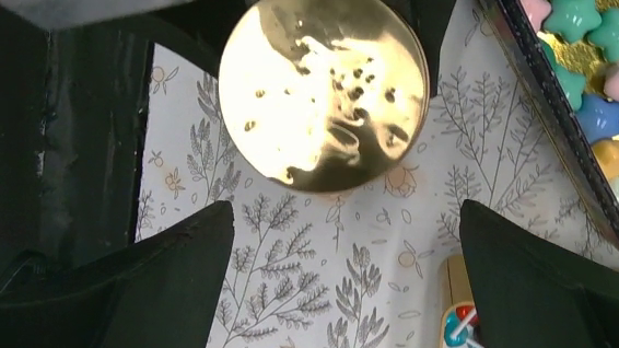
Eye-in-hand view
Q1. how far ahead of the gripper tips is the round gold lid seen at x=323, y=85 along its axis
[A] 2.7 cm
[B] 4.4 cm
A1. [B] 4.4 cm

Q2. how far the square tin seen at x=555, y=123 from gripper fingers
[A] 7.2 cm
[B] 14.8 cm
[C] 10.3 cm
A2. [C] 10.3 cm

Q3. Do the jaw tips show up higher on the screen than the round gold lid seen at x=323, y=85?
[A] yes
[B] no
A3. [B] no

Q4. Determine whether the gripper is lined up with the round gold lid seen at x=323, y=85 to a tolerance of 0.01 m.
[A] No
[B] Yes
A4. [A] No

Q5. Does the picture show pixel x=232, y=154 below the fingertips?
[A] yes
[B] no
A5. [B] no

